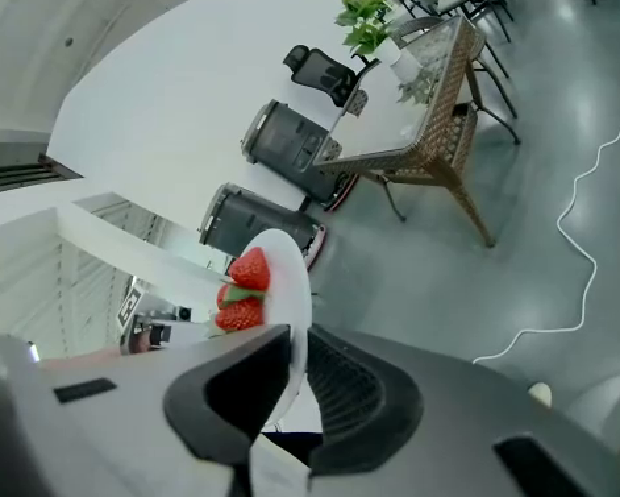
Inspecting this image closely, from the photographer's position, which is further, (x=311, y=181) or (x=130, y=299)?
(x=311, y=181)

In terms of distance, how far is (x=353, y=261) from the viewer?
1.411 meters

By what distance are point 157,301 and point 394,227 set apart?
4.055 ft

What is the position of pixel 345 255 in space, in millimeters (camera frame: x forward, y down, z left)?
(1515, 52, -273)

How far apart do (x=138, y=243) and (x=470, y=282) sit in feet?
7.445

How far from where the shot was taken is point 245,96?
67.65 inches

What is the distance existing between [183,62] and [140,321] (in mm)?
2673

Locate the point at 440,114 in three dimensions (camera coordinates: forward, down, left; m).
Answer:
(0.348, -0.298, -0.300)

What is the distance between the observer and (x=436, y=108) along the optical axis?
343 mm

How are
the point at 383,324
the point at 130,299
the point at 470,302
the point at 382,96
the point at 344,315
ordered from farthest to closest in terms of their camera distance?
the point at 344,315 → the point at 383,324 → the point at 470,302 → the point at 382,96 → the point at 130,299

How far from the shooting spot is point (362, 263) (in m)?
1.331

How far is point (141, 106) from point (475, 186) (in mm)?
3040

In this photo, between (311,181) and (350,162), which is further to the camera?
(311,181)

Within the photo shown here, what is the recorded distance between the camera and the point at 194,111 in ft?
5.425

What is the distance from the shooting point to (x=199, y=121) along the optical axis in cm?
171.5

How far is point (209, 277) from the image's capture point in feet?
5.330

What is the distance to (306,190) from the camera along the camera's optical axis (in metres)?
1.773

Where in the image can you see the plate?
(290, 281)
